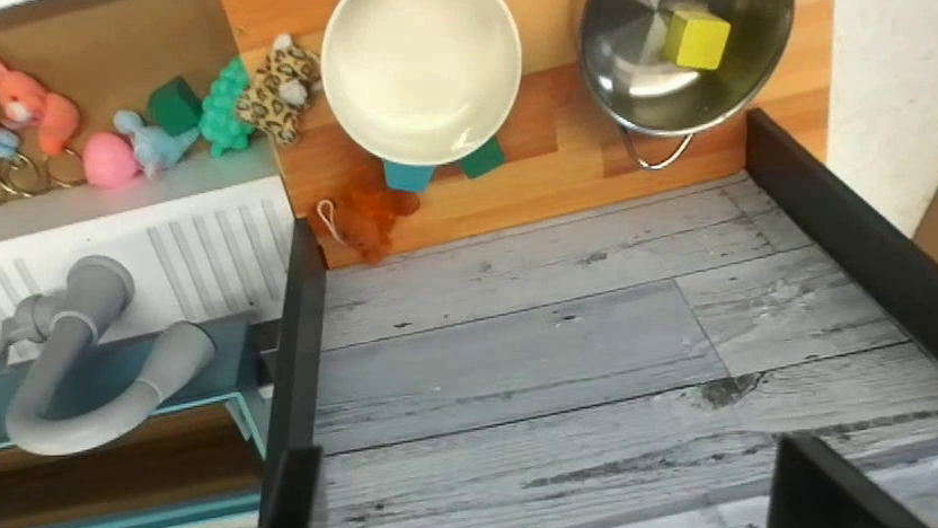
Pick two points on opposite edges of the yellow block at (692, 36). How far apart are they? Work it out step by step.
Actual size ~ 3.9 cm
Endpoints: (667, 29), (725, 46)
Size in the image = sqrt((725 - 667)**2 + (46 - 29)**2) = 60 px
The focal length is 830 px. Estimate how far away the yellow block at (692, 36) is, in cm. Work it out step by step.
Distance from the camera = focal length * actual size / size in the image = 830 * 3.9 / 60 = 54.0 cm
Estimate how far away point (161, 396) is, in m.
0.49
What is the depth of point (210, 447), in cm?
58.9
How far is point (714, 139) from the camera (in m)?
0.59
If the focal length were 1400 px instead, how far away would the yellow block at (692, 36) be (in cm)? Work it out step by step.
Distance from the camera = focal length * actual size / size in the image = 1400 * 3.9 / 60 = 91.0 cm
